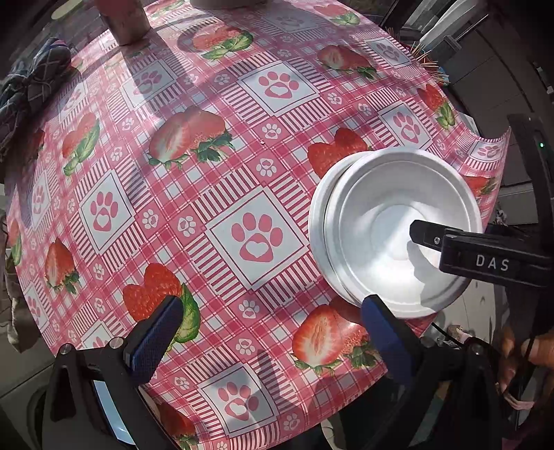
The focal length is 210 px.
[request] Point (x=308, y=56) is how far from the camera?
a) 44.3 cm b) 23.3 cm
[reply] b)
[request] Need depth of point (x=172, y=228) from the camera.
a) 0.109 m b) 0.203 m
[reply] b)
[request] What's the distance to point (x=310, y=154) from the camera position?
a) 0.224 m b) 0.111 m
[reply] a)
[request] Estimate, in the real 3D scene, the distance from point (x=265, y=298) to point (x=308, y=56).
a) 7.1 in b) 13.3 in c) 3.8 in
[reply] b)
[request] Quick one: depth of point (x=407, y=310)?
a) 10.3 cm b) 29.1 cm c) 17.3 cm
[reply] c)
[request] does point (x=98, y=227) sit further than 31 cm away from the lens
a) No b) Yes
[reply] a)
